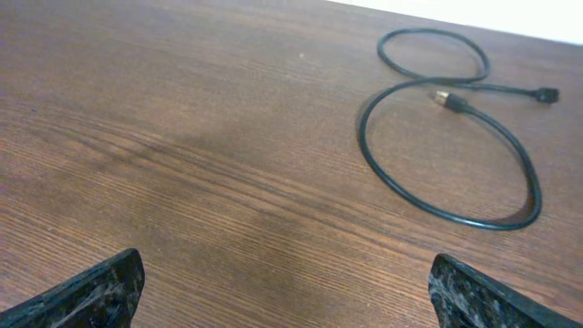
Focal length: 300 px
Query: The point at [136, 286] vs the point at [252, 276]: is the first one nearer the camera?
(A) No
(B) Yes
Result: B
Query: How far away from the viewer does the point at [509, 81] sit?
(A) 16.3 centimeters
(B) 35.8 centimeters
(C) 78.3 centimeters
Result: B
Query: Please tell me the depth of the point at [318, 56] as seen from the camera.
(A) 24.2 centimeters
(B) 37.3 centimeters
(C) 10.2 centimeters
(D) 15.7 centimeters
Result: B
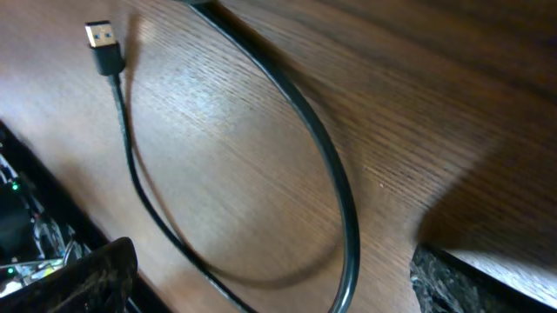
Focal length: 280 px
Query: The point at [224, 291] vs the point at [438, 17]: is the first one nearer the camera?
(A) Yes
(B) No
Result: B
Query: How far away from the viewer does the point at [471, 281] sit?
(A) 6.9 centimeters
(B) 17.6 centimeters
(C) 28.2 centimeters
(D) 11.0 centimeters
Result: A
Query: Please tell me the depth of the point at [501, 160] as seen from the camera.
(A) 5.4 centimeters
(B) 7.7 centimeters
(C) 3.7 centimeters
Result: B
